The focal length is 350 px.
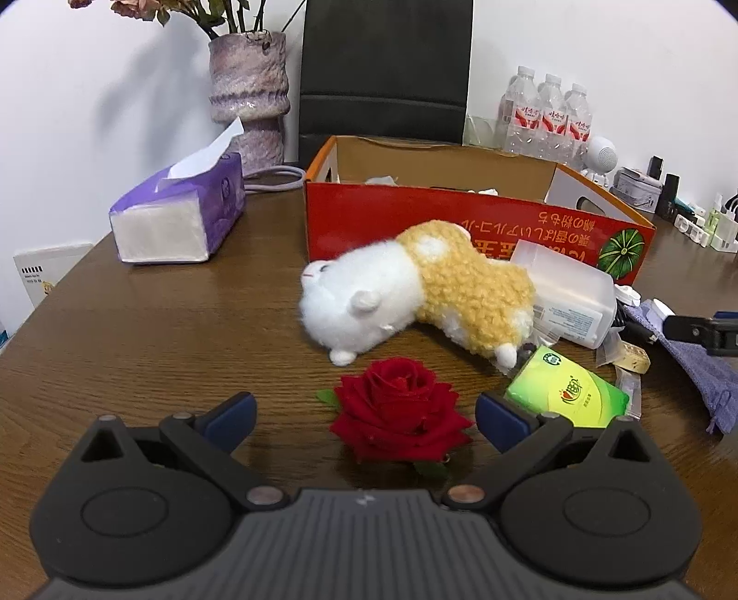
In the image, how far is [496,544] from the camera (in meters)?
0.04

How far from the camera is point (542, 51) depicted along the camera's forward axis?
0.46 m

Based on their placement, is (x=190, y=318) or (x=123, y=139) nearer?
(x=190, y=318)

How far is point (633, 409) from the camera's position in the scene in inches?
6.13

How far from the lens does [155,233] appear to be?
254mm

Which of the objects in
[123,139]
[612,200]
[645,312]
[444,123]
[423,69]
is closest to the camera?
[645,312]

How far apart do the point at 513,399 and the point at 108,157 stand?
0.84m

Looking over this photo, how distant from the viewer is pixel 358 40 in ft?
1.28

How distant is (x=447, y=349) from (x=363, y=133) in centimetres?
40.2

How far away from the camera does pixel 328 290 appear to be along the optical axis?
0.585ft

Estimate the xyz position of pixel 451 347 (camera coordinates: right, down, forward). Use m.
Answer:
(0.052, 0.023, 0.208)

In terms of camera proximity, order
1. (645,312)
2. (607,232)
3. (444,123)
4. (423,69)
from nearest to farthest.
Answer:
(645,312) → (607,232) → (423,69) → (444,123)

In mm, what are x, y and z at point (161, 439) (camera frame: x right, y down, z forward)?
(-57, 35, 78)

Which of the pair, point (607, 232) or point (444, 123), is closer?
point (607, 232)

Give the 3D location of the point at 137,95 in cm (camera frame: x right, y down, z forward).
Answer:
(-46.3, -43.3, 47.8)

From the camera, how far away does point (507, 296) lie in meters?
0.17

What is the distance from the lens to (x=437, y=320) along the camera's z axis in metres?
0.19

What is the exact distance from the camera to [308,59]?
1.316 feet

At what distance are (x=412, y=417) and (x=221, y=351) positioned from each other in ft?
0.42

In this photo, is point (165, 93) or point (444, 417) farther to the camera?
point (165, 93)

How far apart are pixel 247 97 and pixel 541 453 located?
21.33 inches

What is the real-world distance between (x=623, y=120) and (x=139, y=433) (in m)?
0.91

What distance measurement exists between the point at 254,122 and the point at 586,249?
48.1 centimetres
